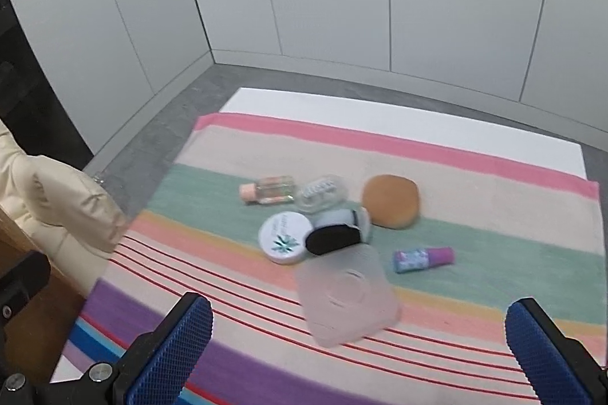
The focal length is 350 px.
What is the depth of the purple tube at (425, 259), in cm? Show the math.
Physical span ~ 6.1 cm
Edges: (392, 262), (454, 257)
Span in the image = sqrt((454 - 392)**2 + (262 - 257)**2) = 62 px
Distance = focal length * physical span / span in the image = 350 * 6.1 / 62 = 34.4 cm
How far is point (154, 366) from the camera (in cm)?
6.8
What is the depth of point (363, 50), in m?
1.20
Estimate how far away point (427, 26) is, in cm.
102.4
